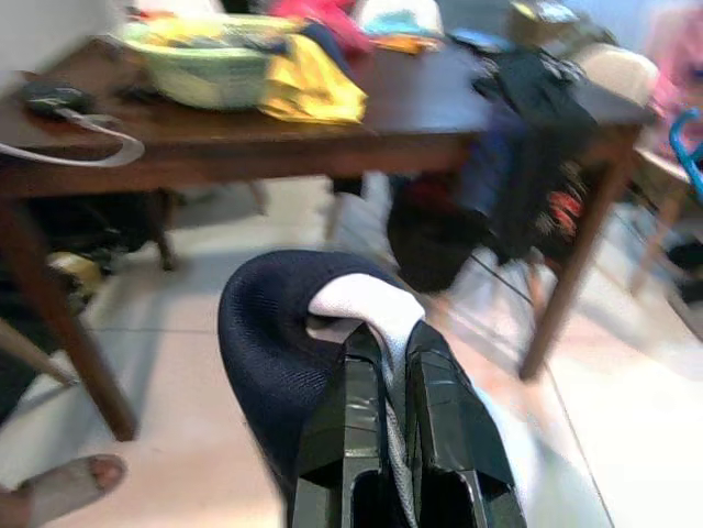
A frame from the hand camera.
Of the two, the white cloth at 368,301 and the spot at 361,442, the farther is the white cloth at 368,301.
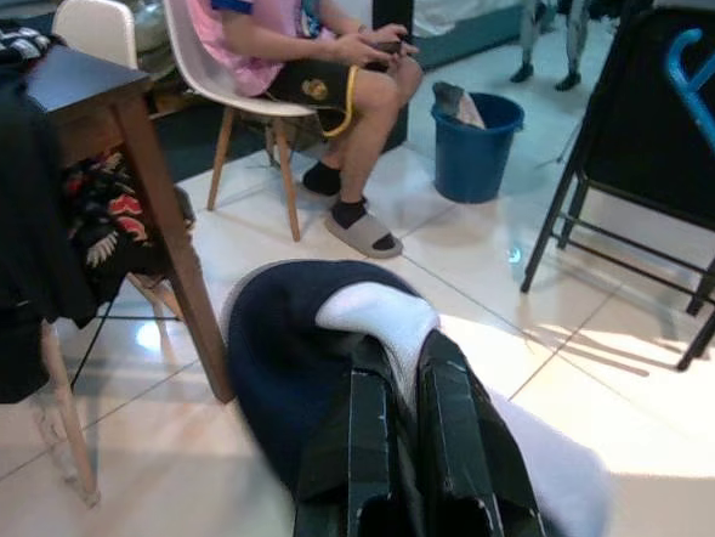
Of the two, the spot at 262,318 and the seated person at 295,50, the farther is the seated person at 295,50.
